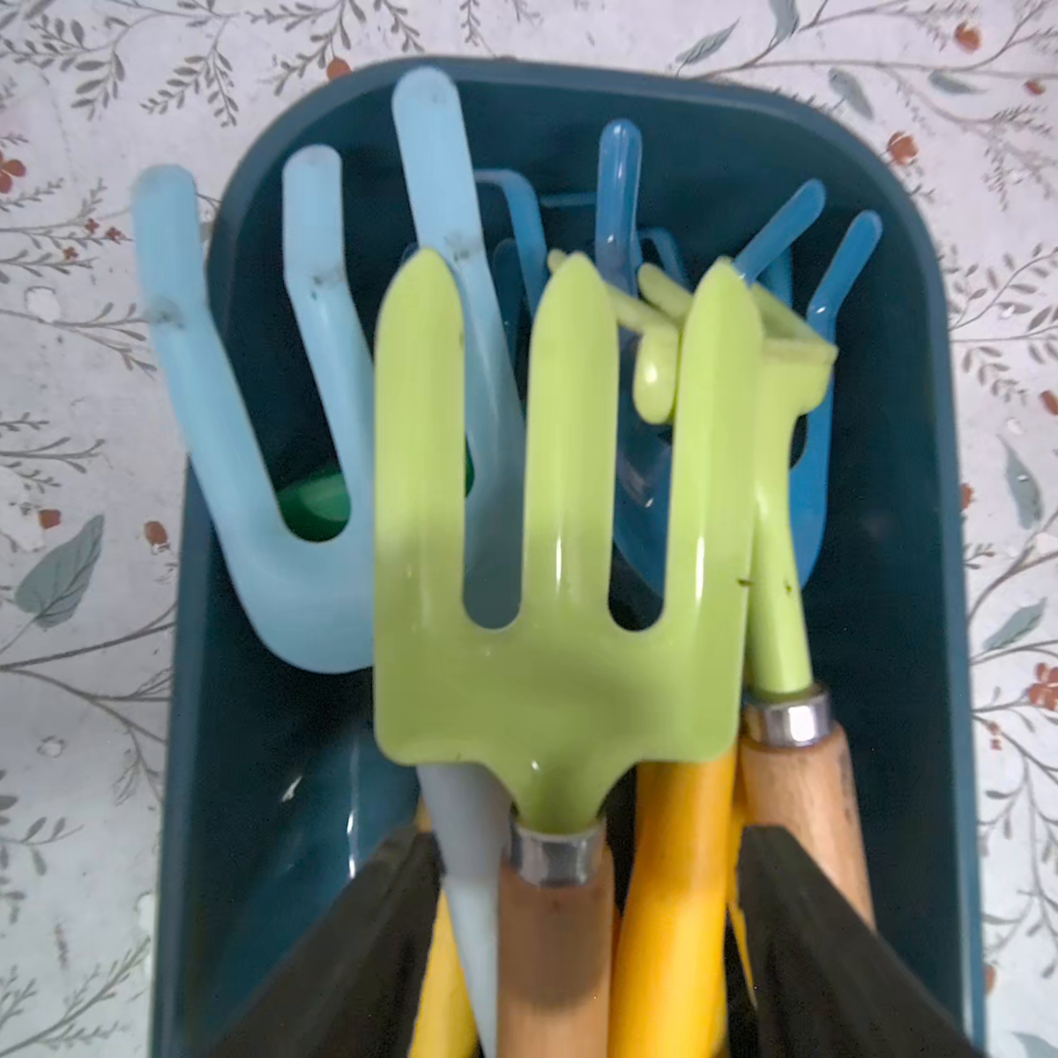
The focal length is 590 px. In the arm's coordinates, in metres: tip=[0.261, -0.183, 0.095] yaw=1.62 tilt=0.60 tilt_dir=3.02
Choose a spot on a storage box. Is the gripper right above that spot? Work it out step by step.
Storage box: pixel (896, 549)
Going straight down, the gripper lands at: (571, 739)
Offset right in the image ≈ 0.077 m
Offset up in the image ≈ 0.050 m
Image right, in the arm's axes = (cos(yaw), sin(yaw)) = (cos(1.62), sin(1.62)) = (-0.049, 0.999)
Image up, in the arm's axes = (-sin(yaw), cos(yaw)) = (-0.999, -0.049)
Move = offset right × image right + offset up × image up = 0.077 × (-0.049, 0.999) + 0.050 × (-0.999, -0.049) = (-0.054, 0.074) m
Goal = tip + move = (0.261, -0.183) + (-0.054, 0.074) = (0.207, -0.109) m
Distance to move = √((-0.054)² + 0.074²) = 0.092 m
Lined up (within 0.02 m)? 0.092 ≥ 0.02, so no
